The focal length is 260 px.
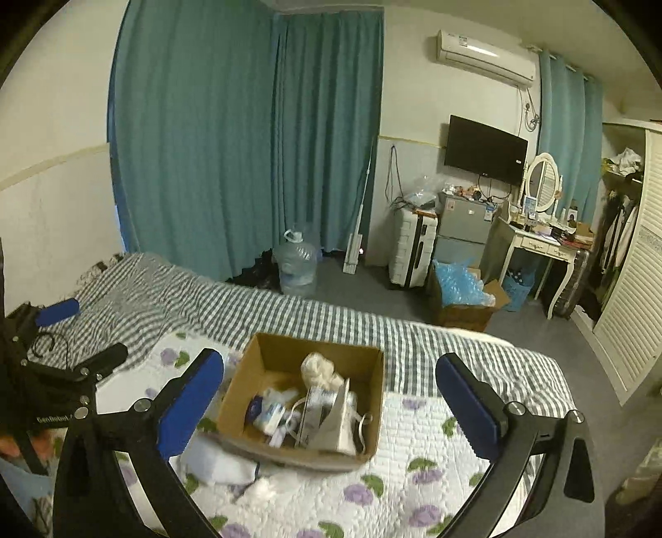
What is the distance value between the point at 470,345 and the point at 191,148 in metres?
1.542

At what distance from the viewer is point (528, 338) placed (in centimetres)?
146.6

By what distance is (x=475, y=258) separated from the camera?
5.576ft

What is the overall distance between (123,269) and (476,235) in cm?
207.3

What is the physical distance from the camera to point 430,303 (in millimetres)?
1717

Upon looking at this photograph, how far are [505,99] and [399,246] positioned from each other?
162.4 centimetres

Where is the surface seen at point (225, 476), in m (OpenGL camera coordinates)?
(-0.154, -0.293, -0.268)

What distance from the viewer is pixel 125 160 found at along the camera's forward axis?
0.746 metres

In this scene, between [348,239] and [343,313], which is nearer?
[343,313]

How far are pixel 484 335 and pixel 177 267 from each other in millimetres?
1046

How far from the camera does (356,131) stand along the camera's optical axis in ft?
6.092

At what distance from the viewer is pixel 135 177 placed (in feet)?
2.728

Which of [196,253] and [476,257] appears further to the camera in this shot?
[476,257]

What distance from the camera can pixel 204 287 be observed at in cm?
69.2

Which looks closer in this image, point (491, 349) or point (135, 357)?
point (135, 357)

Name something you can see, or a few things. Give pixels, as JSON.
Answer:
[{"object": "open cardboard box", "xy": [290, 449]}, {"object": "cream lace cloth", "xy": [319, 368]}]

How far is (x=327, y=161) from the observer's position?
2.039 m

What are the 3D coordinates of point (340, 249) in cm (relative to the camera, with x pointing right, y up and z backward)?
(10.1, 26.3, -240.7)
